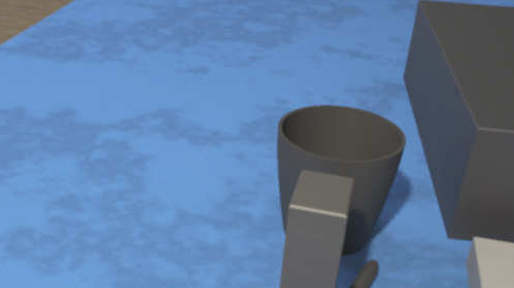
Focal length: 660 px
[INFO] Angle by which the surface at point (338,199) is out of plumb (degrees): 90
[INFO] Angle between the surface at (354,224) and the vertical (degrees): 10
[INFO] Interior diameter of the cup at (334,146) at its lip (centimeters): 5.8
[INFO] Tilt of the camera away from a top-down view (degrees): 62
